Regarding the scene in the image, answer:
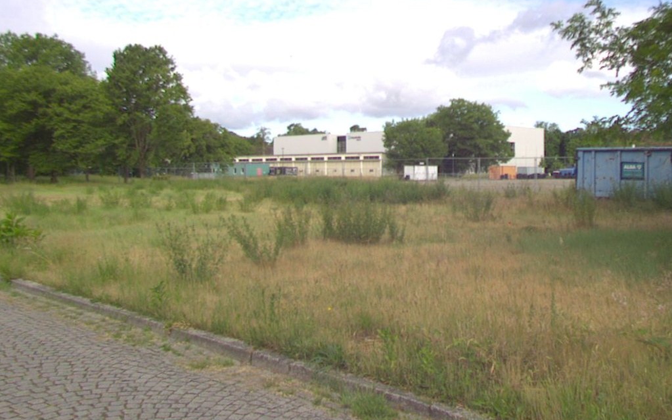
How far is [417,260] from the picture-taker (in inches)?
401

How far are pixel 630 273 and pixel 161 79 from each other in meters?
51.3

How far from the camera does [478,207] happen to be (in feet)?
53.3

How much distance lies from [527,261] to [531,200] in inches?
351

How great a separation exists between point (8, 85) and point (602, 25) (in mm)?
63846

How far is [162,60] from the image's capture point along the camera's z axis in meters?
55.6

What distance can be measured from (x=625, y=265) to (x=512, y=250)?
2.35m

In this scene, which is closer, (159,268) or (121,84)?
(159,268)

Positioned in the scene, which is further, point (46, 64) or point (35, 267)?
point (46, 64)

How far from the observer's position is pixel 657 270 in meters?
7.63

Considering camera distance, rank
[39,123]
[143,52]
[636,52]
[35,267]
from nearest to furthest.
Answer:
[636,52], [35,267], [143,52], [39,123]

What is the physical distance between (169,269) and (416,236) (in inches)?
223

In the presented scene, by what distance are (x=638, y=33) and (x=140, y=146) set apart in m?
51.0

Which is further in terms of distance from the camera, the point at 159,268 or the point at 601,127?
the point at 159,268

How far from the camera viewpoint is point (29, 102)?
61.3 metres

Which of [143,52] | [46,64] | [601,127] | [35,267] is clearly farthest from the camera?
[46,64]

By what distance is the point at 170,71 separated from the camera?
182 ft

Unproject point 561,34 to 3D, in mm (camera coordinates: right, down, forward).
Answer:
(3325, -2511, 9271)

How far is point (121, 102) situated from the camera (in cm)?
5212

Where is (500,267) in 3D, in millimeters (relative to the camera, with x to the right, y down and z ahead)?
(2340, 789, 9195)

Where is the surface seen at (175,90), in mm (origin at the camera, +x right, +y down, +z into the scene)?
(-13305, -9752, 55402)

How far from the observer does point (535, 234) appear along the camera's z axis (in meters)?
12.5

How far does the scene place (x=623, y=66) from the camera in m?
8.99
